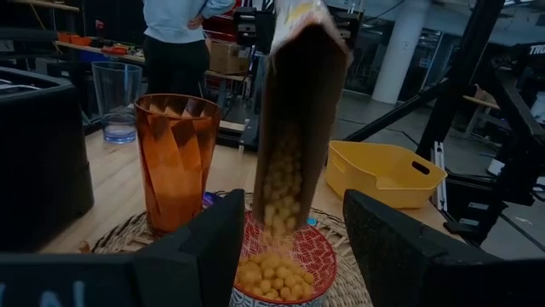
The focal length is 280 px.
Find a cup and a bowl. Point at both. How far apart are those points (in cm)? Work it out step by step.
Cup: pixel (179, 118), depth ≈ 26.2 cm
Bowl: pixel (311, 251), depth ≈ 27.8 cm
Difference across the image ≈ 18.4 cm
Depth difference = 27.8 - 26.2 = 1.6 cm
Distance = √(difference across the image² + depth difference²) = √(18.4² + 1.6²) = 18.5 cm
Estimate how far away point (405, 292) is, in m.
0.066
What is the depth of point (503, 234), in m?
2.214
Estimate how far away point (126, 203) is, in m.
0.380
